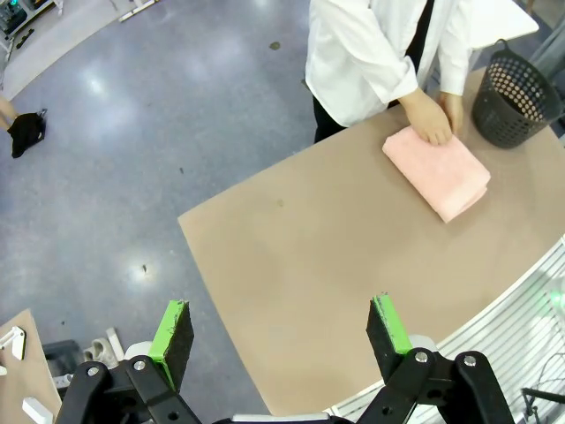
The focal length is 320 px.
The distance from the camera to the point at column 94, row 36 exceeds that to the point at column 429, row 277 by 6 ft.
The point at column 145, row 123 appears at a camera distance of 7 ft.
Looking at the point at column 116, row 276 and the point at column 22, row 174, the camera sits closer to the point at column 116, row 276.
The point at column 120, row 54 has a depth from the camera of 8 ft.
